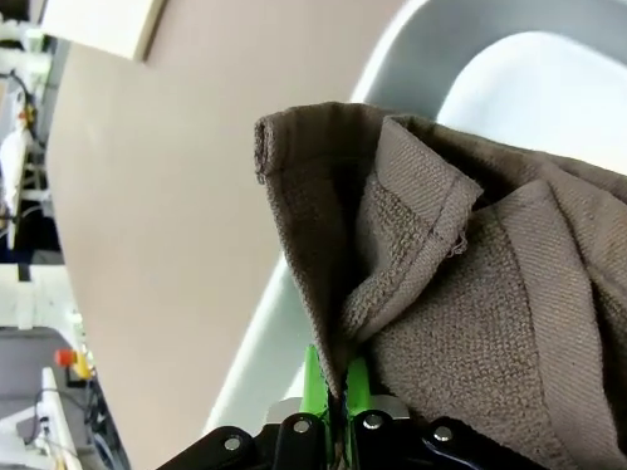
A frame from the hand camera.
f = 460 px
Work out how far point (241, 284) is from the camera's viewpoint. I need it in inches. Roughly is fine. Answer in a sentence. That's 9 inches.
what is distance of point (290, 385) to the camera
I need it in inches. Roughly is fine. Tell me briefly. Roughly 8 inches from the viewpoint.
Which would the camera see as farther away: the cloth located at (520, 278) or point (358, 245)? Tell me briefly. Looks like point (358, 245).
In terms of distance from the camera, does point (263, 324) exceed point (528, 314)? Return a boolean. true
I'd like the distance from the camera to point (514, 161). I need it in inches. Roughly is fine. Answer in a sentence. I'd estimate 5 inches.
